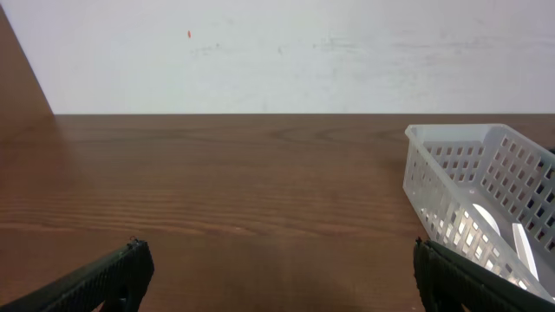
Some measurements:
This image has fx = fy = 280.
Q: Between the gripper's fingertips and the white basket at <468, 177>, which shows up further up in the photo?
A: The white basket at <468, 177>.
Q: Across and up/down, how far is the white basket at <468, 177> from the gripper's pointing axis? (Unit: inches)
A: Right 10in, down 5in.
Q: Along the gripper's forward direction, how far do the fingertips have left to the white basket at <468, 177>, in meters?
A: Approx. 0.26m.
